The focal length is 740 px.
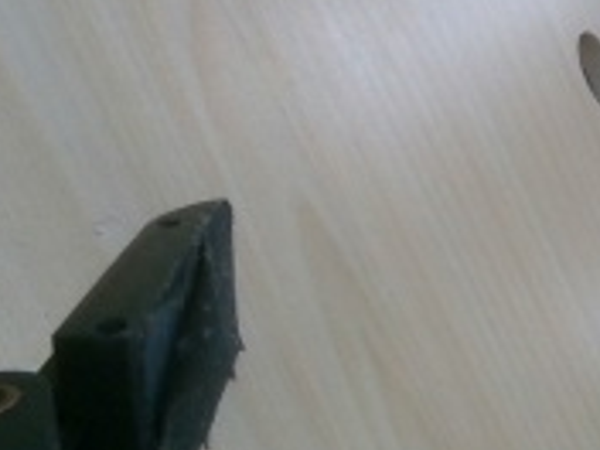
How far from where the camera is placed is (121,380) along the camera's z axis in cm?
7.1

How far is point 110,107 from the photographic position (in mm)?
194

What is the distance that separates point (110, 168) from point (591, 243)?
0.829 ft

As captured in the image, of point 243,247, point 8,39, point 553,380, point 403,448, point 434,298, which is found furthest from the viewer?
point 553,380

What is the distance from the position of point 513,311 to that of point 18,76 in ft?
0.661

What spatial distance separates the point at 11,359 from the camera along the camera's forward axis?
0.164m

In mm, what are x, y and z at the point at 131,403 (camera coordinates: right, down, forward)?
(-15, 17, 72)

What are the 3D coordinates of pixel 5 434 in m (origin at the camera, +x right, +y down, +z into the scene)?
(-0.024, 0.017, 0.064)

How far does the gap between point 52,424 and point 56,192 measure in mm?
122

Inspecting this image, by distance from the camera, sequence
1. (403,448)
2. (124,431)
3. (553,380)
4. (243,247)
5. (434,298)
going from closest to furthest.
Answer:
(124,431)
(243,247)
(403,448)
(434,298)
(553,380)

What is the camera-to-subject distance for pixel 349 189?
0.246 metres

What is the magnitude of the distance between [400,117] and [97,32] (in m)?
0.119

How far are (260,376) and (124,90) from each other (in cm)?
8.4

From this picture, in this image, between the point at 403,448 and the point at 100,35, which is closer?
the point at 100,35

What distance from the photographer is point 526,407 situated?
282mm

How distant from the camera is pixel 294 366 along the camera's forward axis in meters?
0.213

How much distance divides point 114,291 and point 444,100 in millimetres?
239

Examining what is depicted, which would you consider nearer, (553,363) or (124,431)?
(124,431)

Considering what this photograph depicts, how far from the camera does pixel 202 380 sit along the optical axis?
89mm

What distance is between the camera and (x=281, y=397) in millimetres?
207

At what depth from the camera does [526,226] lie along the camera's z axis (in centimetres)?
31.6

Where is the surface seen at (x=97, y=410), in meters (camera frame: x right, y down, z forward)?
(-0.019, 0.017, 0.072)

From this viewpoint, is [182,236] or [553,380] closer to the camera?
[182,236]
